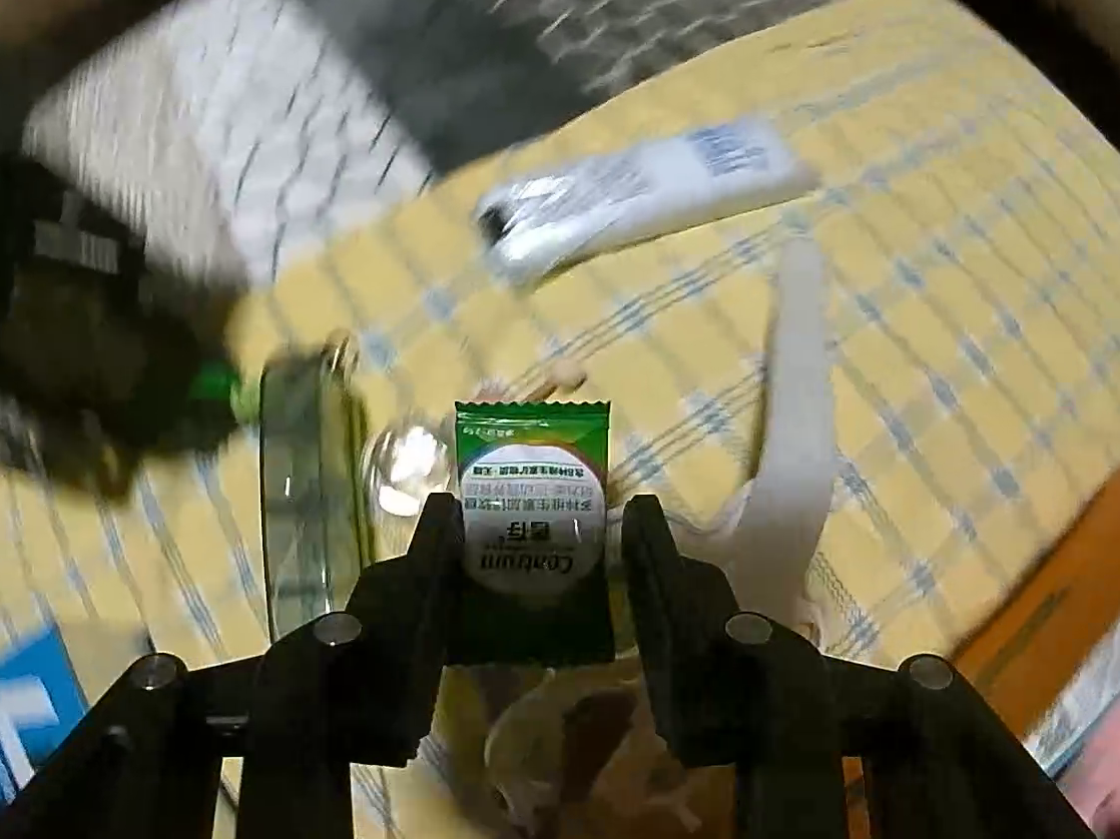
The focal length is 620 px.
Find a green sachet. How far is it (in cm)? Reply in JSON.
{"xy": [534, 597], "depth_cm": 11.1}
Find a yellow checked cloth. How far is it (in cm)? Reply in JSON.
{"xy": [1024, 326], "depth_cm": 21.6}
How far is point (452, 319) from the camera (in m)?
0.239
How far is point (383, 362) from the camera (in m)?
0.235
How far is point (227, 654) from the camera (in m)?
0.190
